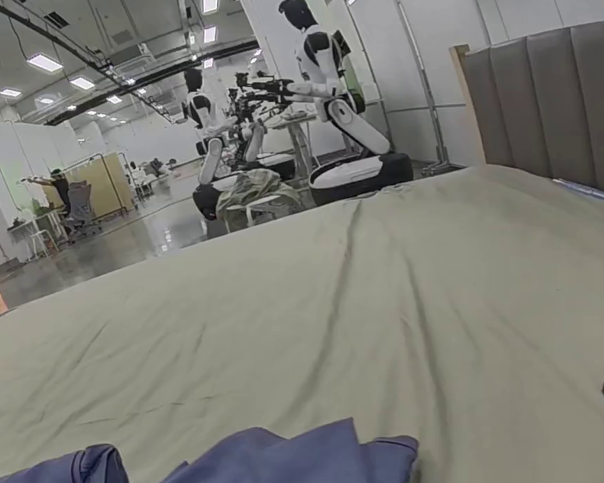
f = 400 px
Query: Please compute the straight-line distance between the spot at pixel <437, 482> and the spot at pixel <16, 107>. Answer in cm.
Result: I get 941.9 centimeters.
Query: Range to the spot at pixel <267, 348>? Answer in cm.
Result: Close to 47.2 centimeters.
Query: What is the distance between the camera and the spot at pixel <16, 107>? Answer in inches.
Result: The depth is 267.9 inches.
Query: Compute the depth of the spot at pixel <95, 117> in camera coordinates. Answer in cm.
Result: 732.9 centimeters or so.
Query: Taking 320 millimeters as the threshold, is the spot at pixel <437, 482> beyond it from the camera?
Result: no
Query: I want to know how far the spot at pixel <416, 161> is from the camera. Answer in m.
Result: The camera is 4.087 meters from the spot at pixel <416, 161>.
